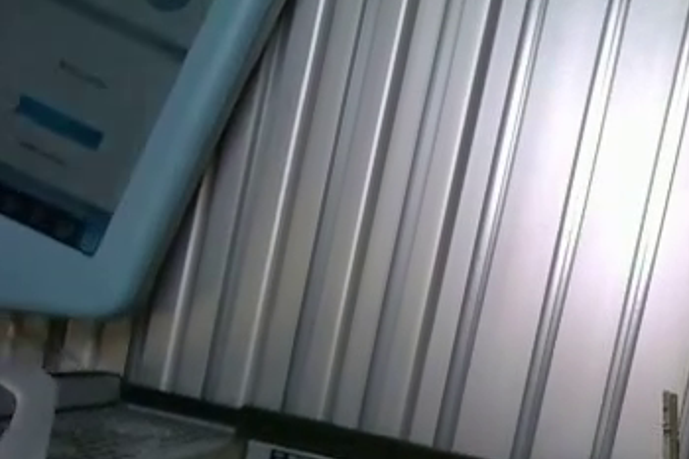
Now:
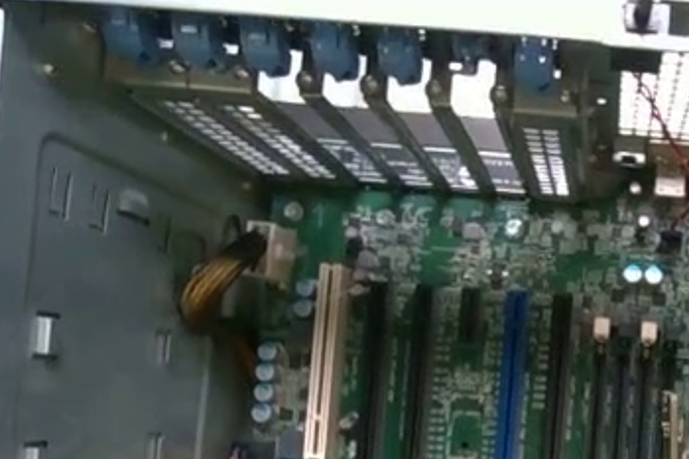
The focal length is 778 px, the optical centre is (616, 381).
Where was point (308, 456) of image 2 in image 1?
out of view
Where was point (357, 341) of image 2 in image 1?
out of view
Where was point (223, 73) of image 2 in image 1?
out of view
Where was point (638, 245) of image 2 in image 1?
out of view
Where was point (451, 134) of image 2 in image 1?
out of view
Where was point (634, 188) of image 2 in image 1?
out of view
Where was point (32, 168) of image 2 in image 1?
out of view
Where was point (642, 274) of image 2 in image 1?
out of view
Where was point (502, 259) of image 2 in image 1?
out of view
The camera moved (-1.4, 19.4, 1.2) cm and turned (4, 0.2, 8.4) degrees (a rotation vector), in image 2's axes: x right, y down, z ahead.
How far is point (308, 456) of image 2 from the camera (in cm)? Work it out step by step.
Match in image 1: out of view, so can't triangulate
Depth ≈ 33.4 cm
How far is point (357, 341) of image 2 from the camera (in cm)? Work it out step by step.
Match in image 1: out of view, so can't triangulate
Depth ≈ 35.1 cm
